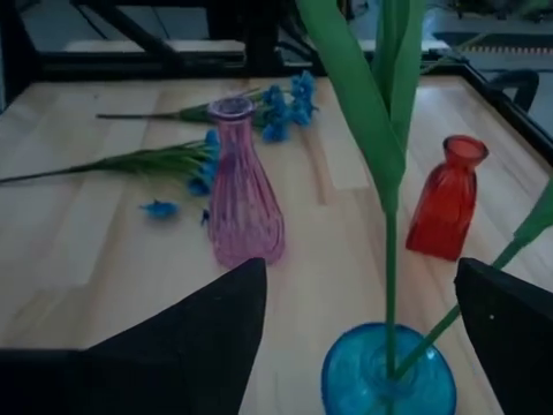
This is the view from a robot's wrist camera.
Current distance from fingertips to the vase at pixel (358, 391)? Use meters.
0.102
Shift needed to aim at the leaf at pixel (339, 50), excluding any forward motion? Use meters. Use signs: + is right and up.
-0.008, 0.062
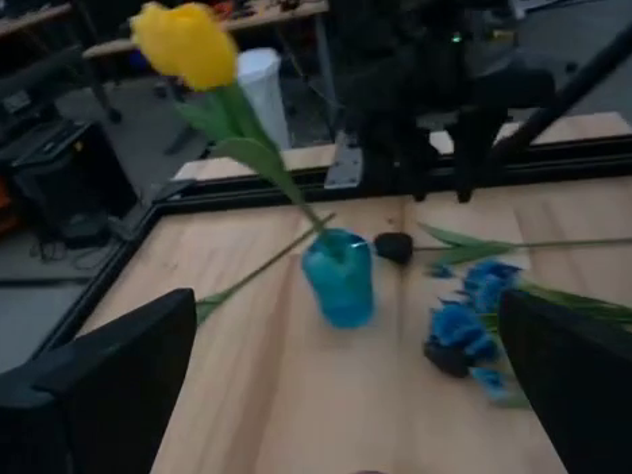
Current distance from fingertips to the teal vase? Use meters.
0.296
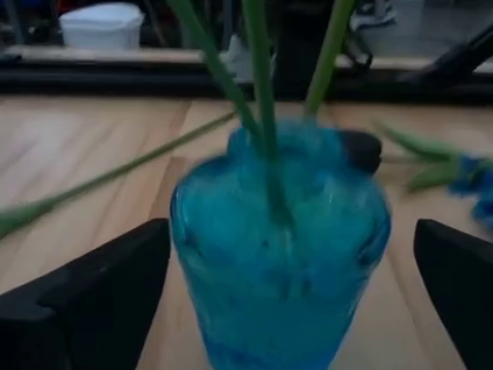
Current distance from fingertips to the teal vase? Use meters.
0.020
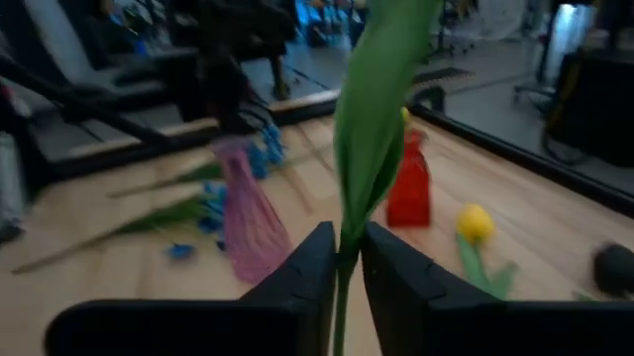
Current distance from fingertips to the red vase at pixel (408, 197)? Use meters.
0.265
